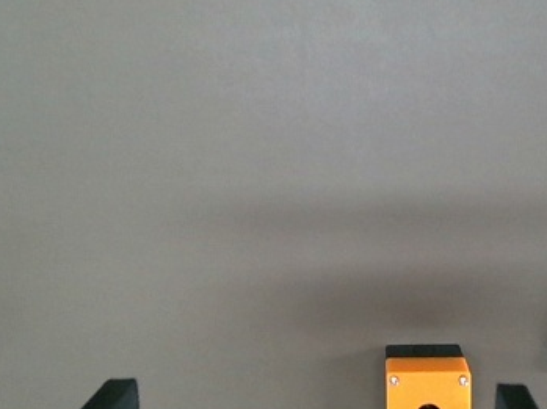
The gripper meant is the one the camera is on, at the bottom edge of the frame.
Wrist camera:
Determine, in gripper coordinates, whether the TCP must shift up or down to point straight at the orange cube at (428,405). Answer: down
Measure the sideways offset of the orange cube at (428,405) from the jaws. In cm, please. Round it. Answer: right by 7
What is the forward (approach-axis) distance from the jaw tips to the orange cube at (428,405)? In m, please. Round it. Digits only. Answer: 0.35
